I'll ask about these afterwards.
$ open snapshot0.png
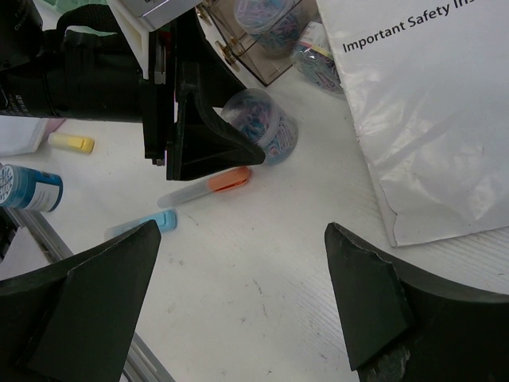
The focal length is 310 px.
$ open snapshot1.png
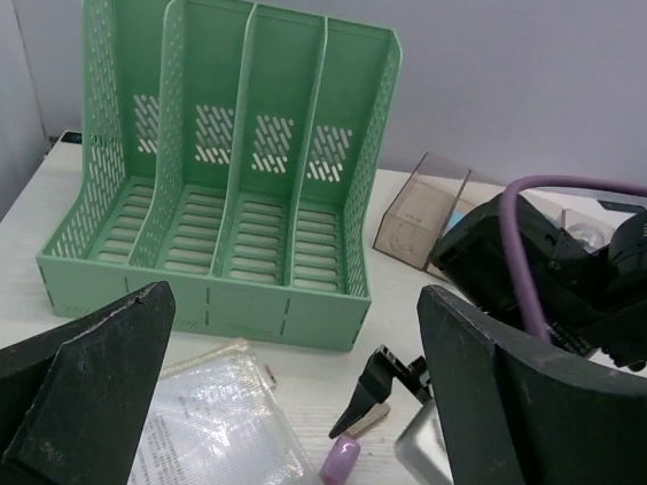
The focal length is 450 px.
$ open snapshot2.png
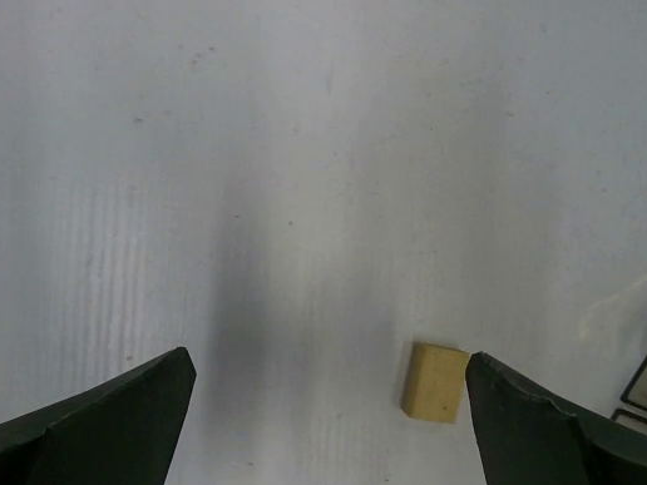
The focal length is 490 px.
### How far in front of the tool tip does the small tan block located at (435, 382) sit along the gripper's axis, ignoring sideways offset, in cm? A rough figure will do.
Approx. 3 cm.

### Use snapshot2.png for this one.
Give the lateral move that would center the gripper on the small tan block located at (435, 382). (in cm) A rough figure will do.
Right by 4 cm.

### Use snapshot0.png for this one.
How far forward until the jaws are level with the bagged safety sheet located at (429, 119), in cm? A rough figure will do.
Approx. 11 cm.

